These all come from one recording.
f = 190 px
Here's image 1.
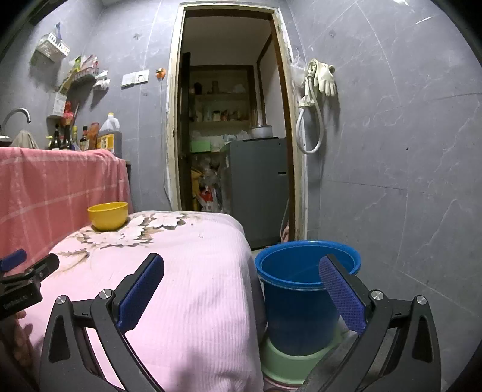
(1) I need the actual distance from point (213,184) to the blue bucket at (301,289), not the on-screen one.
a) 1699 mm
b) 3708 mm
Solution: a
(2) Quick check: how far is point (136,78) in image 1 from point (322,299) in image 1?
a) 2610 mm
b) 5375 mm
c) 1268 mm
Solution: c
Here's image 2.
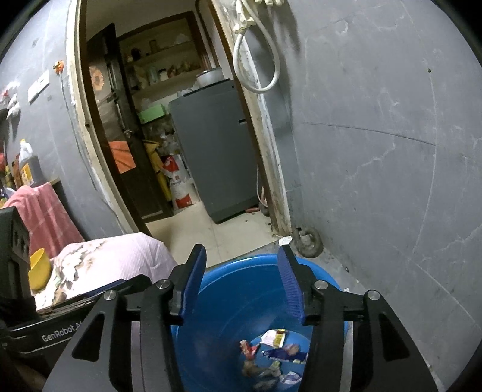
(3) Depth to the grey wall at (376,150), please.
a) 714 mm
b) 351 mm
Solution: b
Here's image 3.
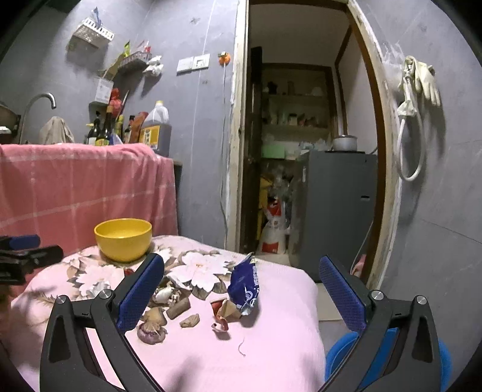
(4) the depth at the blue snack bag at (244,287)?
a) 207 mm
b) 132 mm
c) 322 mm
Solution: a
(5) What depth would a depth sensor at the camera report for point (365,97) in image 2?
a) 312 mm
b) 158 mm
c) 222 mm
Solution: a
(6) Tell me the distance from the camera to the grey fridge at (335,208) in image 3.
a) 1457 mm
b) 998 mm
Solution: b
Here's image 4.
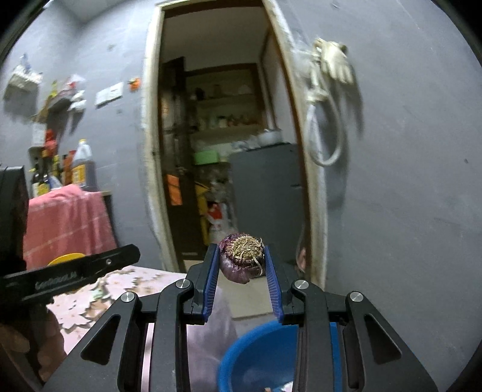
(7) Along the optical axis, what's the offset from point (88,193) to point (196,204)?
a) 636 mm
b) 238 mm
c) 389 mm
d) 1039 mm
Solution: d
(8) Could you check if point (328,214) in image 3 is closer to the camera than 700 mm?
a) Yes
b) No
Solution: b
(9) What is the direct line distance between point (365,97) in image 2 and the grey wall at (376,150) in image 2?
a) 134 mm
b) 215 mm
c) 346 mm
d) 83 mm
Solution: a
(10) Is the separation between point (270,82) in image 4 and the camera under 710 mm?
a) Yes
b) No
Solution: b
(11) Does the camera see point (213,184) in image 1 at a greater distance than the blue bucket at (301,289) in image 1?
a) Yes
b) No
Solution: a
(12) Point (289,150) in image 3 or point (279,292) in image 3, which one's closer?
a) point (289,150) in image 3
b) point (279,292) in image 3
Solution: b
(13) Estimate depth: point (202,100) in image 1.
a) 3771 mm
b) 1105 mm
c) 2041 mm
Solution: c
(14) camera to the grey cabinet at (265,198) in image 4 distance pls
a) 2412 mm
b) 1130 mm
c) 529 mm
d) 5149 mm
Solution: b
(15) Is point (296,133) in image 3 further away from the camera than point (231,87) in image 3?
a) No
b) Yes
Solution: b
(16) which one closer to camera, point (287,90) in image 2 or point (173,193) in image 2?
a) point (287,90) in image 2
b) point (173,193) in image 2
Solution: a
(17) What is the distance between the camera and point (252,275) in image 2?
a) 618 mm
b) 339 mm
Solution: b
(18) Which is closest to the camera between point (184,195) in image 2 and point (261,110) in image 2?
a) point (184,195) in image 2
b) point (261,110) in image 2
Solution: b
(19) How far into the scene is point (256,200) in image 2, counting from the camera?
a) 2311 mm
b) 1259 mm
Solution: b
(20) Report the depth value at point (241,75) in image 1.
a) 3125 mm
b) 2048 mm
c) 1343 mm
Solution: b
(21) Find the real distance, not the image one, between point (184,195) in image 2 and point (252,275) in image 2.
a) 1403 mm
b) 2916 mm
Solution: a
